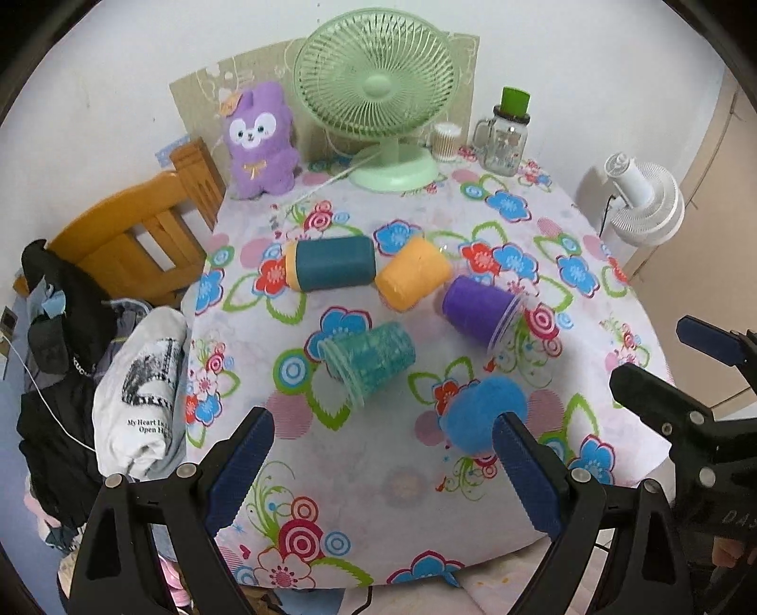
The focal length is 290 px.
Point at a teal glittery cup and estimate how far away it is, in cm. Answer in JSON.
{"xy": [369, 362], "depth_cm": 26.7}
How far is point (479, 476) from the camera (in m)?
0.266
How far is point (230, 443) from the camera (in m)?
0.084
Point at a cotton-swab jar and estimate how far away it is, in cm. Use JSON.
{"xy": [446, 142], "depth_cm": 48.6}
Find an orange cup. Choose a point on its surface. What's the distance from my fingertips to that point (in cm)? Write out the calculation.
Where the fingertips would meet: at (380, 405), depth ≈ 13.1 cm
Orange cup: at (414, 279), depth ≈ 32.0 cm
Ahead = object depth - fingertip depth = 32.0 - 13.1 = 18.9 cm
Right of the fingertips ≈ 3.8 cm
Down from the fingertips ≈ -9.0 cm
Total distance = sqrt(ahead^2 + right^2 + down^2) = sqrt(18.9^2 + 3.8^2 + (-9.0)^2) = 21.3 cm
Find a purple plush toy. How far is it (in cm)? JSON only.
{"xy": [260, 140], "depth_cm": 39.8}
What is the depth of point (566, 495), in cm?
6.0
